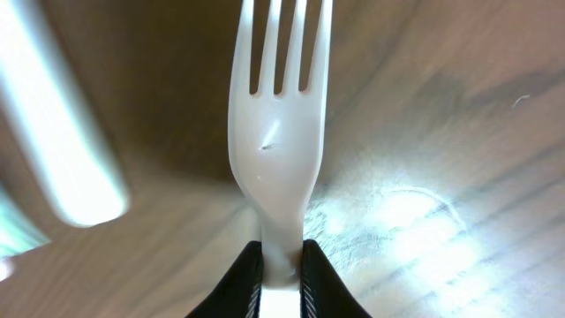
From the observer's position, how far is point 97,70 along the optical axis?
0.332 ft

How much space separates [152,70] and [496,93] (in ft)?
0.398

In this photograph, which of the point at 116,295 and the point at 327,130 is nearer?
the point at 327,130

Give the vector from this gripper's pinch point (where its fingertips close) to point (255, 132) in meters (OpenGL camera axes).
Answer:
(-0.008, 0.044, -0.007)

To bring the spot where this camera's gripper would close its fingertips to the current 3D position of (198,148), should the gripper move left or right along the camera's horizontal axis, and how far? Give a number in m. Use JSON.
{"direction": "left", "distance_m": 0.031}

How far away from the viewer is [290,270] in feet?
0.300

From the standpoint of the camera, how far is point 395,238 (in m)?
0.119

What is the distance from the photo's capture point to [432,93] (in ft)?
0.328

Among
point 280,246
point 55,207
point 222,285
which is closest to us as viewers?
point 222,285

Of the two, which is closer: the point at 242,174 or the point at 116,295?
the point at 242,174

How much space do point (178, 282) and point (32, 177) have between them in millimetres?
75

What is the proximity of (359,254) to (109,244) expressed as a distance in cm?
10.9

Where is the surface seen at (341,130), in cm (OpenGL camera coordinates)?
(2.2, 1.0, -10.5)

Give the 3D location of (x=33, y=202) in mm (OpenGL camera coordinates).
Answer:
(-104, -19, -119)

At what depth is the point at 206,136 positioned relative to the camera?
108 millimetres

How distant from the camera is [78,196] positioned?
0.385ft

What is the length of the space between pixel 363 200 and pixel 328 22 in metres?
0.067

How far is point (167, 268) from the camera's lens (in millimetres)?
128

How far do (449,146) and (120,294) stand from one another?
6.17 inches

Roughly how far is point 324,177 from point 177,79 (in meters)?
0.065

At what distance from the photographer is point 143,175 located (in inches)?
4.48

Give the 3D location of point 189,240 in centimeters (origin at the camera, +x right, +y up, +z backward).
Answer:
(-3.9, -3.6, -12.3)

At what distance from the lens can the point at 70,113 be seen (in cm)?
10.6

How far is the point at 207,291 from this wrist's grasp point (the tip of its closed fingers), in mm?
56

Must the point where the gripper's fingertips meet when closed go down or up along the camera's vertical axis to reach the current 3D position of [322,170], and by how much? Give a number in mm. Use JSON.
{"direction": "up", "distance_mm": 30}

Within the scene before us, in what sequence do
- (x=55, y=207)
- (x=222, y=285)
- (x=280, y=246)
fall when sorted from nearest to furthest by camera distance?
(x=222, y=285)
(x=280, y=246)
(x=55, y=207)
